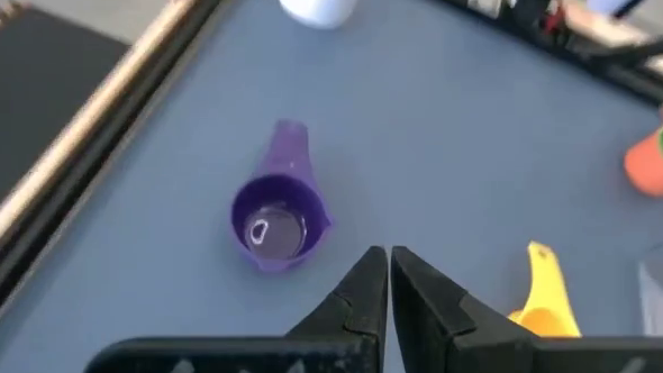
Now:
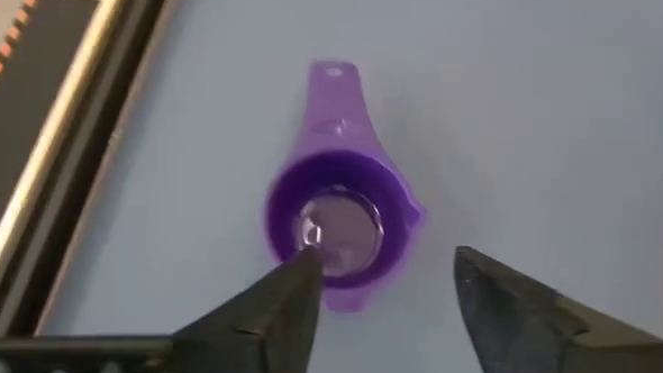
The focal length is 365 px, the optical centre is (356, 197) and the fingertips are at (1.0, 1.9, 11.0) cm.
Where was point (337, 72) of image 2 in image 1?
[294, 129]
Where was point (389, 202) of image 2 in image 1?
[313, 214]
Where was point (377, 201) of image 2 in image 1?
[304, 214]
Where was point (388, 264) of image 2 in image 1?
[306, 250]
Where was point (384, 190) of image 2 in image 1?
[311, 206]
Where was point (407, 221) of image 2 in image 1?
[322, 226]
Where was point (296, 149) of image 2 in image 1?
[259, 171]
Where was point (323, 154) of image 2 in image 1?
[277, 177]
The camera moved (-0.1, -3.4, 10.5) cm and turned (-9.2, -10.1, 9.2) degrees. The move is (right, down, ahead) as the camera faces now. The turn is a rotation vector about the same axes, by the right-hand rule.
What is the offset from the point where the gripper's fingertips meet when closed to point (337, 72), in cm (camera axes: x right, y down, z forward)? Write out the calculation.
In image 1: (294, 129)
Lens distortion: small
Corrected for the turn = (294, 129) rotated by (9.2, 10.1, -9.2) degrees = (342, 74)
Disparity in x = 342 - 337 = 5 px, too small to triangulate
Estimated depth ≈ 20.6 cm
Right of the camera = (x - centre x) · depth / focal length = (337 - 356) · 20.6 / 365 = -1.1 cm
Down from the camera = (y - centre y) · depth / focal length = (72 - 197) · 20.6 / 365 = -7.1 cm
From the fingertips = (right, down, depth) - fingertips = (-1.1, -7.1, 20.6) - (1.0, 1.9, 11.0) = (-2.1, -9.0, 9.6) cm
Is that point where the fingertips would close? no
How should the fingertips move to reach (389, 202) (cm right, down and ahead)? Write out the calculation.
In image 1: (313, 214)
Lens distortion: small
Corrected for the turn = (313, 214) rotated by (9.2, 10.1, -9.2) degrees = (376, 157)
Disparity in y = 157 - 202 = -45 px
Pixels from centre = 157 - 197 = -40 px
Depth = (focal length · move down - pixels from centre · move ahead) / disparity = (365 · (-3.4) - (-40) · 10.5) / (-45) = (-1241 - (-420)) / (-45) = -821 / (-45) = 18.2 cm
Right of the camera = (x - centre x) · depth / focal length = (389 - 356) · 18.2 / 365 = 1.6 cm
Down from the camera = (y - centre y) · depth / focal length = (202 - 197) · 18.2 / 365 = 0.2 cm
From the fingertips = (right, down, depth) - fingertips = (1.6, 0.2, 18.2) - (1.0, 1.9, 11.0) = (0.6, -1.7, 7.2) cm
Is that point where the fingertips would close? no
